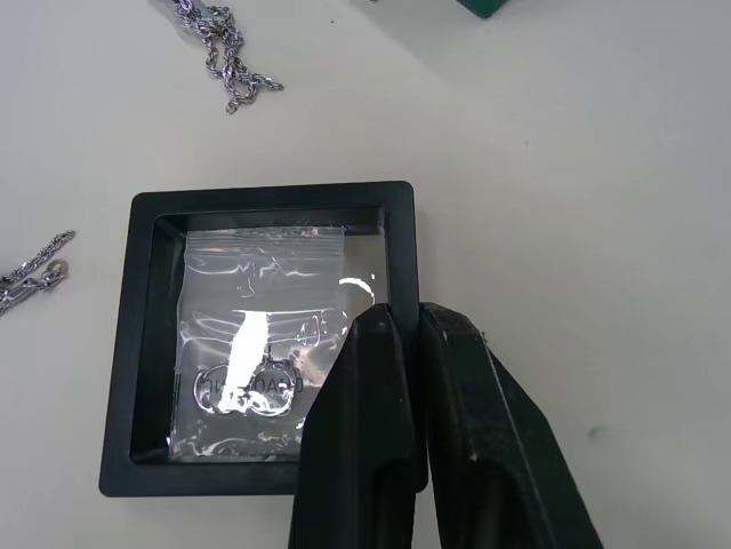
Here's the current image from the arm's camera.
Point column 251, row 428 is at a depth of 9.5 centimeters.
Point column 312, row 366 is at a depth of 9.8 centimeters.
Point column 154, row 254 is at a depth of 10.0 centimeters.
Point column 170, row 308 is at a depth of 10.3 centimeters.
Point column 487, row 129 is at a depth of 13.0 centimeters.
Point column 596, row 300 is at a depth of 11.5 centimeters.
